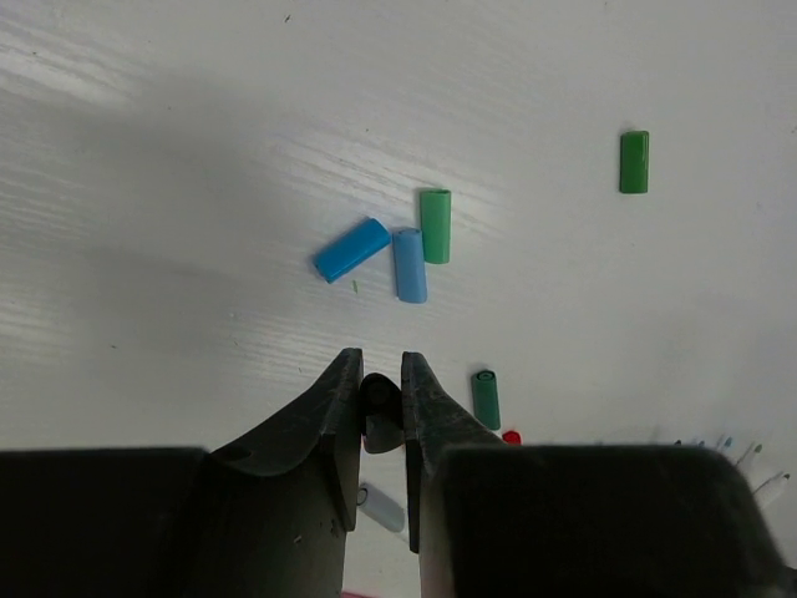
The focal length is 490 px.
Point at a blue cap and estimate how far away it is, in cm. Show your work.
Pixel: (366, 239)
Endpoints: (318, 272), (383, 227)
Size in the image = √((383 - 318)² + (272 - 227)²) = 79 px
True size ≈ 3.1 cm
Distance = focal length × true size / size in the image = 490 × 3.1 / 79 = 19.2 cm
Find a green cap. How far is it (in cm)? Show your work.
Pixel: (436, 199)
Endpoints: (435, 189), (435, 263)
Size in the image = 263 - 189 = 74 px
True size ≈ 3.1 cm
Distance = focal length × true size / size in the image = 490 × 3.1 / 74 = 20.5 cm
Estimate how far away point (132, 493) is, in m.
0.032
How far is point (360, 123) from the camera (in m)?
0.183
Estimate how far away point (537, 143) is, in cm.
22.1
